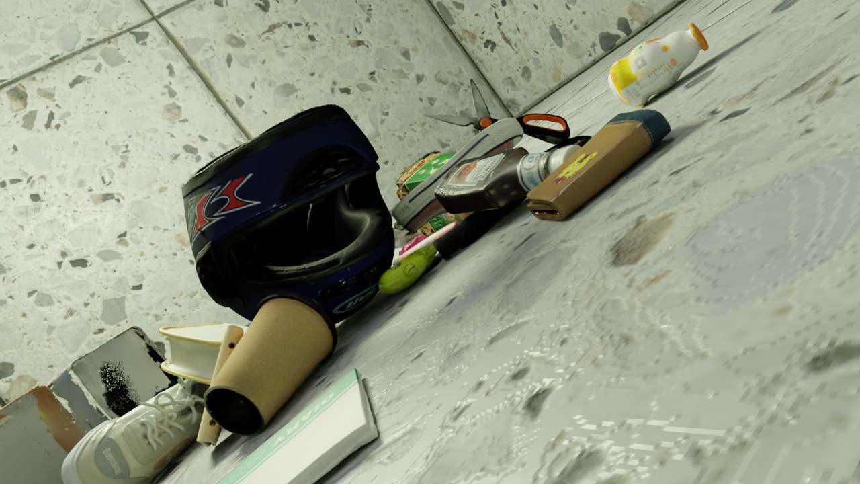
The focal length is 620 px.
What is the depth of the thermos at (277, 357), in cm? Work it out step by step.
Edges: (315, 309), (215, 421)
Actual size parallel to the image plane ≈ 14.8 cm
Size in pixels = √((315 − 215)² + (421 − 309)²) = 150 px
Depth = focal length × actual size ÷ size in pixels = 620 × 14.8 ÷ 150 = 61.2 cm
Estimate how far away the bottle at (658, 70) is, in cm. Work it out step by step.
Edges: (614, 94), (701, 31)
Actual size parallel to the image plane ≈ 12.5 cm
Size in pixels = √((701 − 614)² + (94 − 31)²) = 107 px
Depth = focal length × actual size ÷ size in pixels = 620 × 12.5 ÷ 107 = 72.4 cm
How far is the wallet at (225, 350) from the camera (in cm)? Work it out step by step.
Edges: (234, 325), (206, 446)
Actual size parallel to the image plane ≈ 12.8 cm
Size in pixels = √((234 − 206)² + (446 − 325)²) = 124 px
Depth = focal length × actual size ÷ size in pixels = 620 × 12.8 ÷ 124 = 64.0 cm
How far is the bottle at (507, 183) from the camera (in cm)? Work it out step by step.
Edges: (435, 189), (578, 150)
Actual size parallel to the image plane ≈ 15.8 cm
Size in pixels = √((578 − 435)² + (189 − 150)²) = 148 px
Depth = focal length × actual size ÷ size in pixels = 620 × 15.8 ÷ 148 = 66.2 cm
